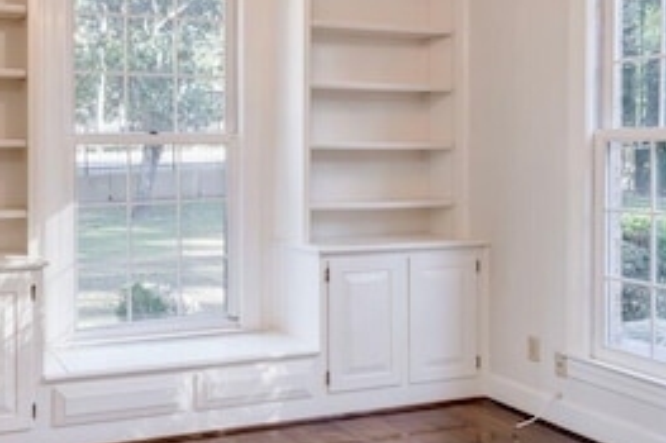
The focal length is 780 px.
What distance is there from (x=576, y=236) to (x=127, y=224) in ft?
7.00

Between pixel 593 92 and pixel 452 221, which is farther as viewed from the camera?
pixel 452 221

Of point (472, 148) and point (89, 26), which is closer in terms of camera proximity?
point (89, 26)

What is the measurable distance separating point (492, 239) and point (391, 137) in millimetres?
772

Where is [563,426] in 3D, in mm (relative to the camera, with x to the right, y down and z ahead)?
(1047, 957, 4082)

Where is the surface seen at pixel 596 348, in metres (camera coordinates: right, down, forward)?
(1.17, 0.57, 3.97)

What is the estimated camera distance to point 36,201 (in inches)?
132

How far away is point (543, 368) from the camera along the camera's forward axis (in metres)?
4.19

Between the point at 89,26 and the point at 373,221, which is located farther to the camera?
the point at 373,221

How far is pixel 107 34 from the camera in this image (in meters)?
3.68

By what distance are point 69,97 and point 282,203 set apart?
1.24 metres

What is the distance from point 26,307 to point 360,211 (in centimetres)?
196

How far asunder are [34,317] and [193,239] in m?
1.01

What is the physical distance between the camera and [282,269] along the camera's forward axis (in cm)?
420

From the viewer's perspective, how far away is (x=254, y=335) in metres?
4.12

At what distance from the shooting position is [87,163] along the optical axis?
368 cm

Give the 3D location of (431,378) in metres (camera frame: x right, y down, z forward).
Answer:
(0.48, 0.81, 4.34)

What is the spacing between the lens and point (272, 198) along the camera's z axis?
419cm

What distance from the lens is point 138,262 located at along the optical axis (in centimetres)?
386

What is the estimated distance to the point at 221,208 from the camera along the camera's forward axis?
409cm

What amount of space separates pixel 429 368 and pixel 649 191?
4.54 ft
